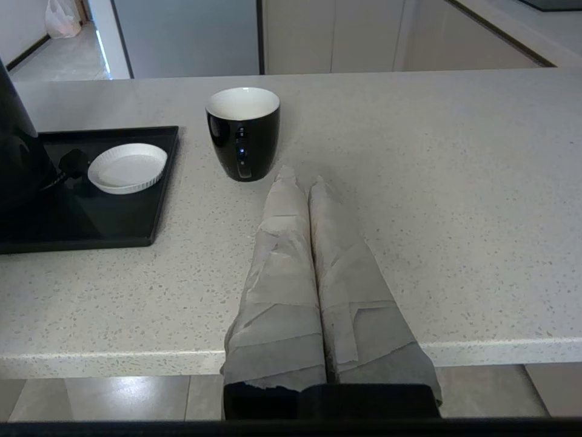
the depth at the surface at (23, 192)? Close to 456 mm.
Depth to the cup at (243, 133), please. It's 436 mm away.
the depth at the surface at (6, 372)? It's about 323 mm away.
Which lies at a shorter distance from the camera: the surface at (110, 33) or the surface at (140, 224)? The surface at (140, 224).
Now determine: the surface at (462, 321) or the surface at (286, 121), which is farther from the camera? That would be the surface at (286, 121).
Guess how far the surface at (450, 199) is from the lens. Estimated at 479 mm.
